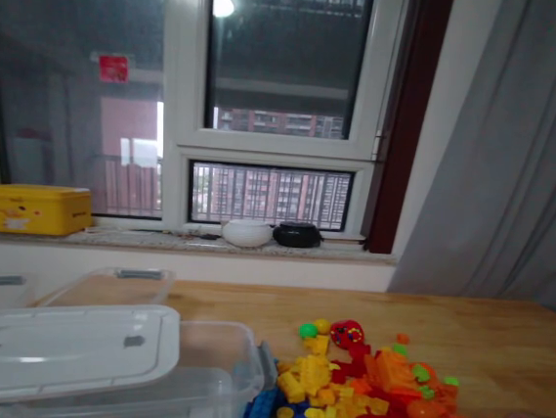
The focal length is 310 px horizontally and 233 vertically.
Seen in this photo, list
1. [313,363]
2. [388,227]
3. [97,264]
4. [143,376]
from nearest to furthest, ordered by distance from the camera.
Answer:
[143,376]
[313,363]
[97,264]
[388,227]

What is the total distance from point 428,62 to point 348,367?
89.7 cm

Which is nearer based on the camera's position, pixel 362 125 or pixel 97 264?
pixel 97 264

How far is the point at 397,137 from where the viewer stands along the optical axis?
830mm

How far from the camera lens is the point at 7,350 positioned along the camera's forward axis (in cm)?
31.8

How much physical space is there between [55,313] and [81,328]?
2.58 inches

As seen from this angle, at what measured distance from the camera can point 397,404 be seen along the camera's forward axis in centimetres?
38.5

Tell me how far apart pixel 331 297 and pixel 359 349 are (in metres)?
0.274

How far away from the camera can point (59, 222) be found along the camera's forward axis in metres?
0.827

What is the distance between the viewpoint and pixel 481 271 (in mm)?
837

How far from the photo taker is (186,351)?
45.8 cm

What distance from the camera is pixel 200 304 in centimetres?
72.4

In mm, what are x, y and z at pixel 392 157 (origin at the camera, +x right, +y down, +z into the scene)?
(303, -176, 839)

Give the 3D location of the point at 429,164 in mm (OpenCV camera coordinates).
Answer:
(387, -149, 806)

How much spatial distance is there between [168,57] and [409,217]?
2.813ft

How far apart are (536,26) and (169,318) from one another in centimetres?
102.8

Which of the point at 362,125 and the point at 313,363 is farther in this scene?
the point at 362,125

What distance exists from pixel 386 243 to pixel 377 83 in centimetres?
59.1

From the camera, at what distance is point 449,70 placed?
0.784 m

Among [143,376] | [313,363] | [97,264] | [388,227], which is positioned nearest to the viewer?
[143,376]

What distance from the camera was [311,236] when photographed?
0.869 meters

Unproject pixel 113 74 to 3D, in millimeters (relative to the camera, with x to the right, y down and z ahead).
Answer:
(-448, -483, 923)
